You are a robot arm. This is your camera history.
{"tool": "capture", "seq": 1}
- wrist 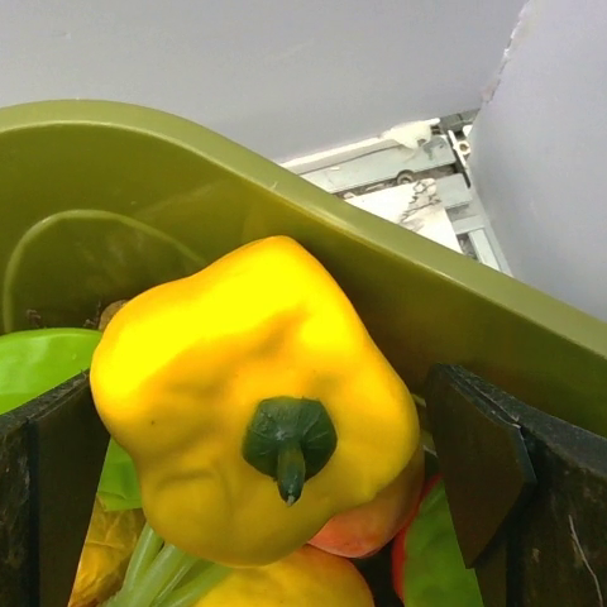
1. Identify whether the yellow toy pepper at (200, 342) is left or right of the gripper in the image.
Left.
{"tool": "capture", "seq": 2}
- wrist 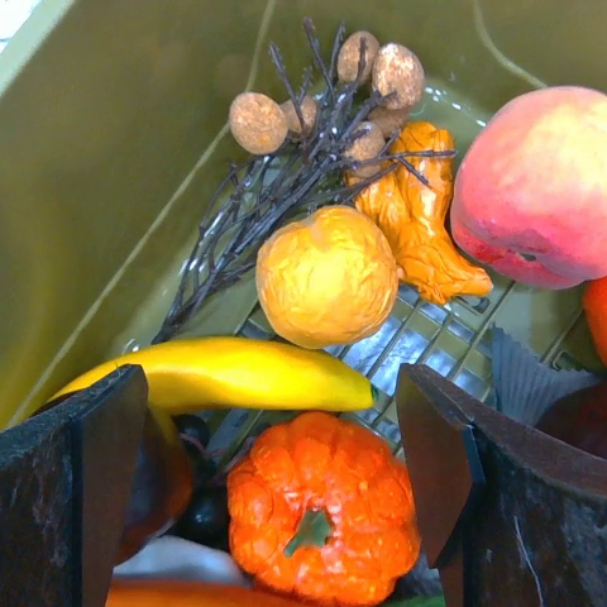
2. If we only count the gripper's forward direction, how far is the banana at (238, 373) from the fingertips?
Roughly 41 mm ahead of the tips.
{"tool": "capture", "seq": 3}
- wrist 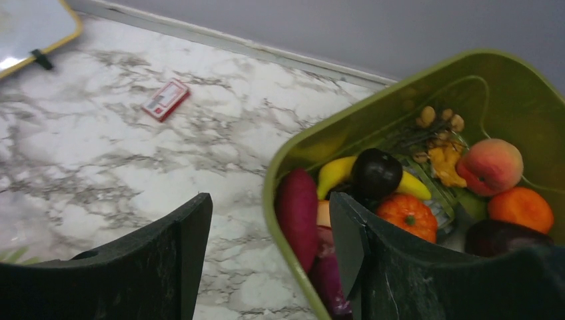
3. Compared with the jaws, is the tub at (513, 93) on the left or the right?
Hmm, right.
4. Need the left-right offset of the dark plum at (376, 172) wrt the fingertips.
Around 118 mm right.
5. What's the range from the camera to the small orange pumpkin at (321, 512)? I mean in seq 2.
It's 203 mm away.
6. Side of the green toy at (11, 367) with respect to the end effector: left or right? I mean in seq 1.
That's left.
